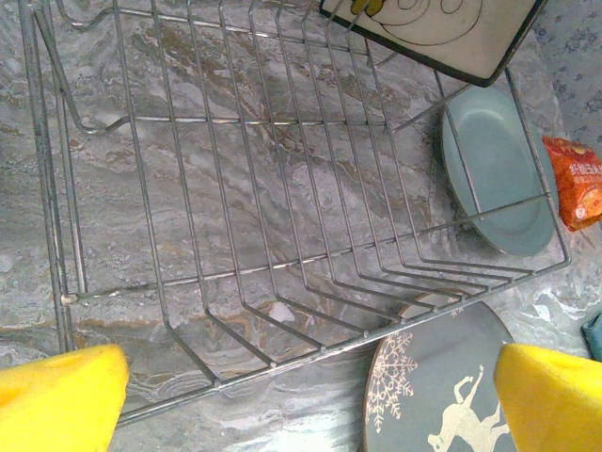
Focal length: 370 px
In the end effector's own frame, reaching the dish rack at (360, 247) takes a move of 1.8 in right, 3.3 in down and 8.5 in forward.
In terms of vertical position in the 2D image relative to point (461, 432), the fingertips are further up.
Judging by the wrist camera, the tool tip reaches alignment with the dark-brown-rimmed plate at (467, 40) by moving up.
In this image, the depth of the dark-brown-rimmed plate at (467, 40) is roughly 10.5 in.
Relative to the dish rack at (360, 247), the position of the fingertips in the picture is lower.
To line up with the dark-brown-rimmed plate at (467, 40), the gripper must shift right.
